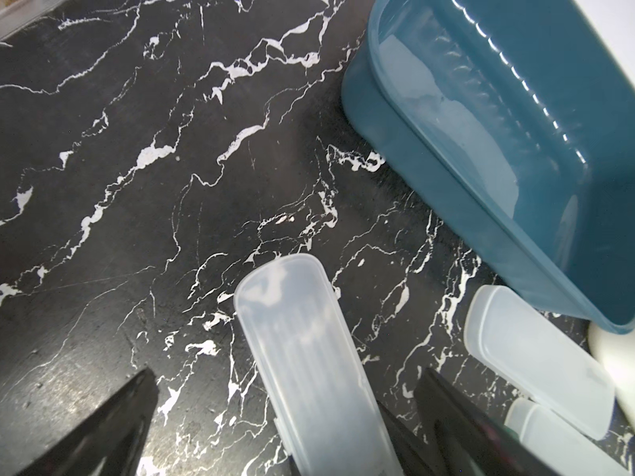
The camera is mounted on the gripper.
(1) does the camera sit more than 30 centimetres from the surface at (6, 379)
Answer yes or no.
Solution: No
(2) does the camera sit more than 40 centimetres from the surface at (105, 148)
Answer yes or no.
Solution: No
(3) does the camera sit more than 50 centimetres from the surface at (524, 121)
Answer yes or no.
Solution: No
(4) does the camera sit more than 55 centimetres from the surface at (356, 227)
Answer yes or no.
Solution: No
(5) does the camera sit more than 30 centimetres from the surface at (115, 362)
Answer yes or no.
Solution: No
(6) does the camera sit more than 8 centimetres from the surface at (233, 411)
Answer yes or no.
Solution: Yes
